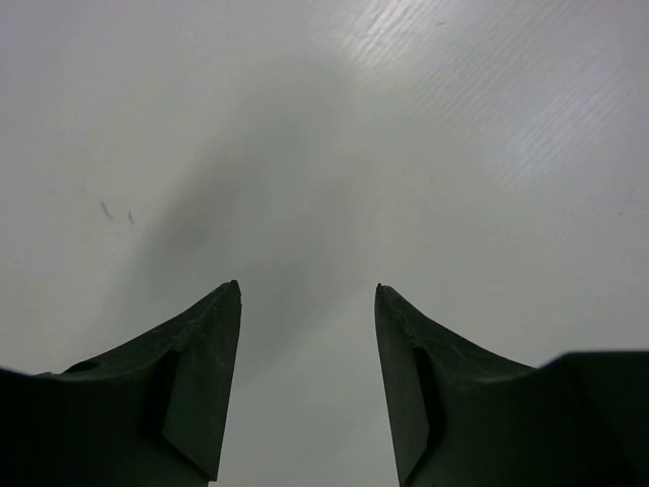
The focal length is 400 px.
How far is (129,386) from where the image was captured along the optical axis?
63 millimetres

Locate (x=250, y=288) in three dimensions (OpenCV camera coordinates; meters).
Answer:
(-0.056, 0.032, 0.288)

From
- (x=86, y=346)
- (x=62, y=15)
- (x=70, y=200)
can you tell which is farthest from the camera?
(x=86, y=346)

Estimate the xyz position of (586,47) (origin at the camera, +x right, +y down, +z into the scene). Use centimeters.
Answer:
(15.0, -11.4, 22.8)

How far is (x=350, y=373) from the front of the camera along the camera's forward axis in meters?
0.317

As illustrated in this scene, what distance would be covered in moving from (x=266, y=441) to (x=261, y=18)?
325 mm

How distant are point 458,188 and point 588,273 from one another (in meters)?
0.118

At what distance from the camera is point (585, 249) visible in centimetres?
27.5

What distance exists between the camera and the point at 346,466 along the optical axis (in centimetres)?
35.6

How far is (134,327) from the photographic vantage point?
30.2 centimetres

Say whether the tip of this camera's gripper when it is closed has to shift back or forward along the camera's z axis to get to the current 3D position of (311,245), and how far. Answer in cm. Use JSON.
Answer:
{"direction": "forward", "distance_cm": 12.6}

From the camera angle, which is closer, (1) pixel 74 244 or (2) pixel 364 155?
(2) pixel 364 155

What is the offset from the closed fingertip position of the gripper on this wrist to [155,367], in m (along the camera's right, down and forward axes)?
(-0.026, 0.005, -0.075)

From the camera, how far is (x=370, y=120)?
9.62 inches

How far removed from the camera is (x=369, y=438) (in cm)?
34.3

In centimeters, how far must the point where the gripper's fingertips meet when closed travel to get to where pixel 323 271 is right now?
13.4

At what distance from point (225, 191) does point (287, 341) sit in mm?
123

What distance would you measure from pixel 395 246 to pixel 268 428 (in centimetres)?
19.6

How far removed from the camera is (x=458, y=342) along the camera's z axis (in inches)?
3.52

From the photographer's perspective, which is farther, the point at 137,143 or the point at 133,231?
the point at 133,231

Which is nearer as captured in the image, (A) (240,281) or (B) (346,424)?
(A) (240,281)

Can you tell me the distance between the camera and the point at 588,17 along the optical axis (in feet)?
0.730

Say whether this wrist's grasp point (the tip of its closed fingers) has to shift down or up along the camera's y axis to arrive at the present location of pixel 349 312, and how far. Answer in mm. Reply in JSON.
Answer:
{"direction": "down", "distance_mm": 33}

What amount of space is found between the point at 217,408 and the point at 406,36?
0.706 feet

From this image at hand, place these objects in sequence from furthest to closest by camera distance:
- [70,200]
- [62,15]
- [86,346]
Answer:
[86,346] → [70,200] → [62,15]

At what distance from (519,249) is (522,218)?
2.2cm

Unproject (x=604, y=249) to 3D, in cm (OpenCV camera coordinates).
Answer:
(19.3, 0.4, 27.4)
